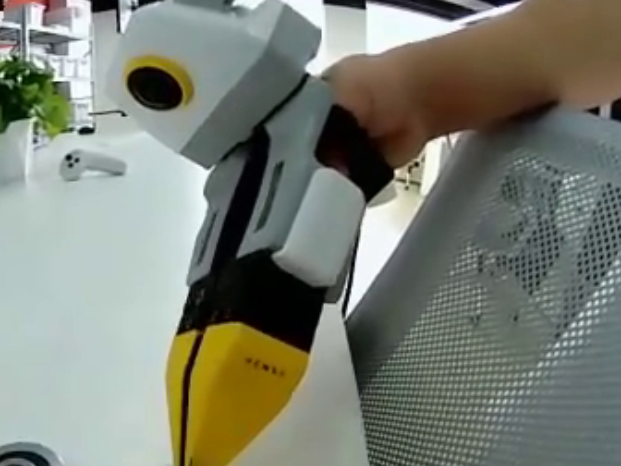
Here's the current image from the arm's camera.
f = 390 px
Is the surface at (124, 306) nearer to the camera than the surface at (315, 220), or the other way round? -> the surface at (315, 220)
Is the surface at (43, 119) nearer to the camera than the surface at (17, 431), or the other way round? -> the surface at (17, 431)
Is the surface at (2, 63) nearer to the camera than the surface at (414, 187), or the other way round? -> the surface at (2, 63)
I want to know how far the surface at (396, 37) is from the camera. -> 210.3 inches
